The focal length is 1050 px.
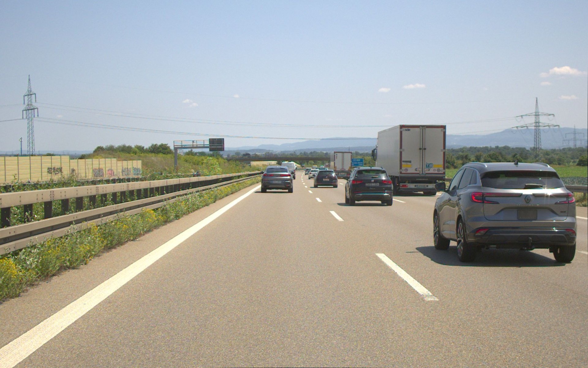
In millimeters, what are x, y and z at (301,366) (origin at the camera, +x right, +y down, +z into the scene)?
(75, 1427, 8113)

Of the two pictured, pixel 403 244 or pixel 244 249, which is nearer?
pixel 244 249

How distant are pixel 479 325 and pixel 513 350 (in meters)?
1.35

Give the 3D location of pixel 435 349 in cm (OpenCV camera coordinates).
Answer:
(123, 143, 895)

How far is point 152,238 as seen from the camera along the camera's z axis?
2215cm

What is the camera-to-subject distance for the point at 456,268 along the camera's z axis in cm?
1609

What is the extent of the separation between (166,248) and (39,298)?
23.5 ft

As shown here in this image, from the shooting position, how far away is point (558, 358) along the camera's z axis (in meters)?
8.63

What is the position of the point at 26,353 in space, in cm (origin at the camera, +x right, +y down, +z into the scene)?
(-218, 141, 861)

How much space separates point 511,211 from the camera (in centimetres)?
1477

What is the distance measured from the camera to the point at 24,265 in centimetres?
1267

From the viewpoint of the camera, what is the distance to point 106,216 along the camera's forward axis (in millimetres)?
19532

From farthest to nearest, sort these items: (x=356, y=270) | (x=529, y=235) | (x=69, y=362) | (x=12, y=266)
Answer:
(x=356, y=270)
(x=529, y=235)
(x=12, y=266)
(x=69, y=362)

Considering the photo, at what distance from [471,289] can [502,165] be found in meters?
3.38

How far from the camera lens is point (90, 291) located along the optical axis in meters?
12.8

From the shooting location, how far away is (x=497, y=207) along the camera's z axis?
1498cm

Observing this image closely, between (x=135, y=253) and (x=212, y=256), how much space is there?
153 cm

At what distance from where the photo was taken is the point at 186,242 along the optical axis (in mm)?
21212

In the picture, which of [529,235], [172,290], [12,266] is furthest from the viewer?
[529,235]

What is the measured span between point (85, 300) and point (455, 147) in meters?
46.9

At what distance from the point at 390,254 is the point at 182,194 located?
48.5ft

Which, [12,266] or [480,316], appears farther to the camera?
[12,266]

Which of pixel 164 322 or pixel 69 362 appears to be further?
pixel 164 322
